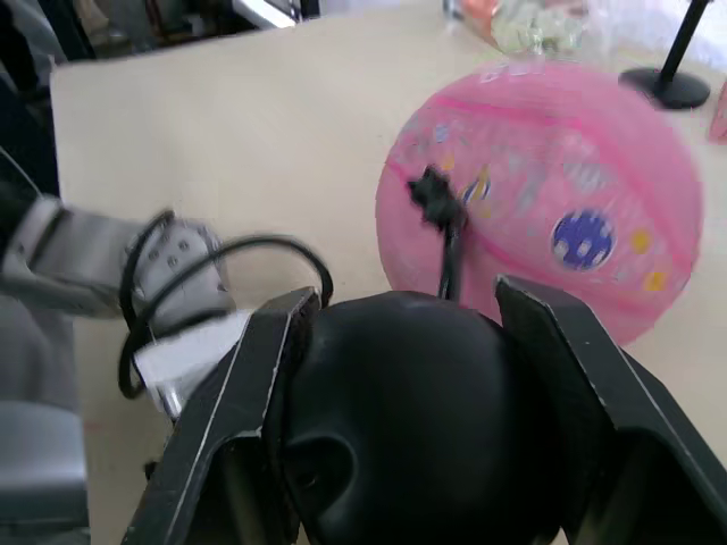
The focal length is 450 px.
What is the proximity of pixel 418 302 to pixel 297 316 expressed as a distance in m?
0.022

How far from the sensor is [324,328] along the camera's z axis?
0.266 feet

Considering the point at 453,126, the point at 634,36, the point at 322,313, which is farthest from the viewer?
the point at 634,36

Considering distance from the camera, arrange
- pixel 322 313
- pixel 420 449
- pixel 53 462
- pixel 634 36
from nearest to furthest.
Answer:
pixel 420 449 < pixel 322 313 < pixel 53 462 < pixel 634 36

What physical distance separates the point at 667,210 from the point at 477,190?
86 mm

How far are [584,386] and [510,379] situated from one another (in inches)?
0.49

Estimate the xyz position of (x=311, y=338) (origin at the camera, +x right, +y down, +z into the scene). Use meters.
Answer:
(-0.009, 0.013, 0.080)

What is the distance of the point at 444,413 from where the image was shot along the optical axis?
0.065 m

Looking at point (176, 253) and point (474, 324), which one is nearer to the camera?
point (474, 324)

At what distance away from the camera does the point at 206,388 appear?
0.065 metres

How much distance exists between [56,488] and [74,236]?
27.9cm

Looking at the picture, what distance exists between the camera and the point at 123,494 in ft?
0.828

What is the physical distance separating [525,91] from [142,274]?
22.9 centimetres

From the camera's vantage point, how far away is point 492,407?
0.220 feet

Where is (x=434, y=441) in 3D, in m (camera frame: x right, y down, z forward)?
(0.010, 0.025, 0.063)

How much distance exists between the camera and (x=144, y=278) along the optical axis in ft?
0.837

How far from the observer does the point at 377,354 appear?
72mm

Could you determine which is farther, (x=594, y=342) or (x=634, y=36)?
(x=634, y=36)

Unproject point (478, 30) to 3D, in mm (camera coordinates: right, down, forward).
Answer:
(182, -379, 694)

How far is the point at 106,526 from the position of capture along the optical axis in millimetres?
241

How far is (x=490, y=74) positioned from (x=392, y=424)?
0.707 feet

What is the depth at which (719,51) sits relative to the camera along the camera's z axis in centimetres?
60.7

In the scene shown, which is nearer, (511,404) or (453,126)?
(511,404)
